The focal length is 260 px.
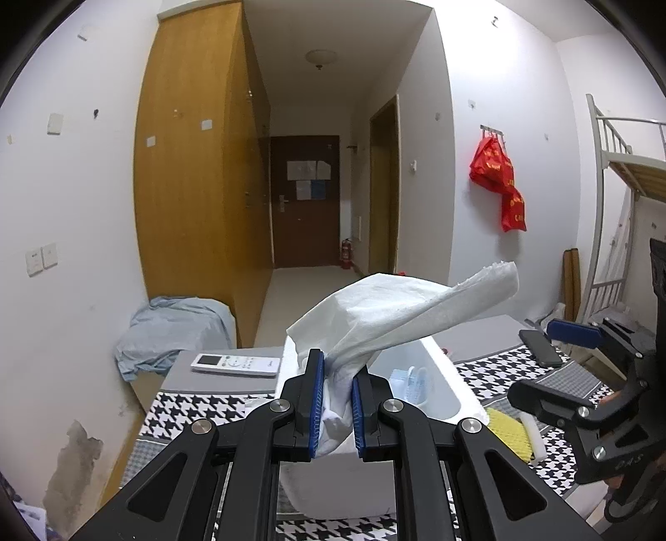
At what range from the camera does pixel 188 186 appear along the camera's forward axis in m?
1.133

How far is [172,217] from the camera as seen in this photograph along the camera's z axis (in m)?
1.172

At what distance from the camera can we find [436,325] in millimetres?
89

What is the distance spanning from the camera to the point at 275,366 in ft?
1.554

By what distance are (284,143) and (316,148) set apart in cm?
48.9

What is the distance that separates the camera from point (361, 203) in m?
3.147

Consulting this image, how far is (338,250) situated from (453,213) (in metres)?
2.736

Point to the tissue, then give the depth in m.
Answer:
(400, 308), 0.101 m

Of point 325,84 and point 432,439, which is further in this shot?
point 325,84

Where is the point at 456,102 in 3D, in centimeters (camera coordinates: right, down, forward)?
(70.7, -109.3, 106.7)

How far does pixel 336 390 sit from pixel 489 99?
1.866 m

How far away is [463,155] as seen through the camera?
118.8cm

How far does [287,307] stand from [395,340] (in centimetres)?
254.4

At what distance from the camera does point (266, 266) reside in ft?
9.781

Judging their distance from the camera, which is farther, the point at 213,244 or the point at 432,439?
the point at 213,244

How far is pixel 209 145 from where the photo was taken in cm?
107.7

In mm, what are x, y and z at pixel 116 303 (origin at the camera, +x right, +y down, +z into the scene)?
(-1108, 66, 949)

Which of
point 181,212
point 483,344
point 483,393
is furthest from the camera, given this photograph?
point 181,212
